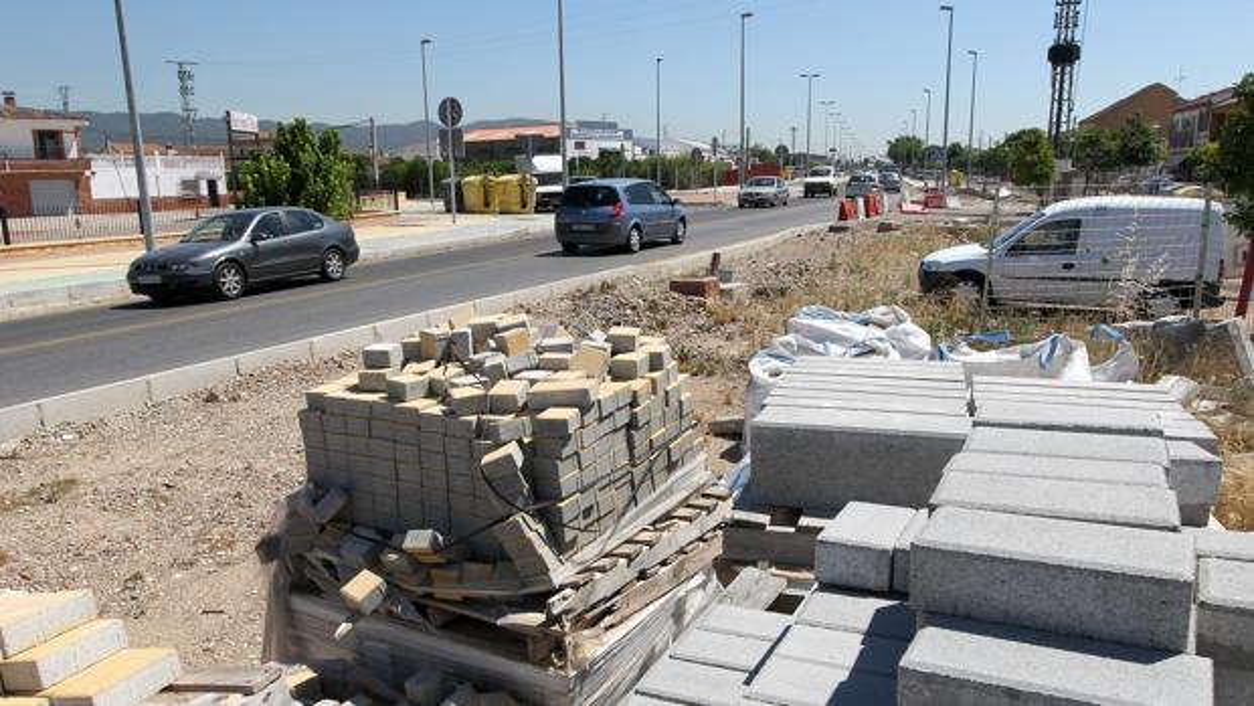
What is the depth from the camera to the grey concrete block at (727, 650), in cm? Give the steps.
Edges: (677, 642), (764, 658)
Real size parallel to the image plane ≈ 33.0 cm
Apparent size = √((764 - 677)² + (658 - 642)²) = 88 px
Focal length ≈ 950 px
Distance = focal length · real size / apparent size = 950 · 33.0 / 88 = 356.2 cm
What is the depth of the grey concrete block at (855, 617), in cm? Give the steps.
Edges: (800, 605), (916, 623)
Real size parallel to the image plane ≈ 39.5 cm
Apparent size = √((916 - 800)² + (623 - 605)²) = 117 px
Distance = focal length · real size / apparent size = 950 · 39.5 / 117 = 320.7 cm
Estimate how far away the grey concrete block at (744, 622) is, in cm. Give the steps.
Edges: (704, 615), (786, 628)
Real size parallel to the image plane ≈ 33.1 cm
Apparent size = √((786 - 704)² + (628 - 615)²) = 83 px
Distance = focal length · real size / apparent size = 950 · 33.1 / 83 = 378.9 cm
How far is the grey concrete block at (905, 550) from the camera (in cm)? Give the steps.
Edges: (919, 509), (895, 592)
Real size parallel to the image plane ≈ 30.2 cm
Apparent size = √((919 - 895)² + (592 - 509)²) = 86 px
Distance = focal length · real size / apparent size = 950 · 30.2 / 86 = 333.6 cm
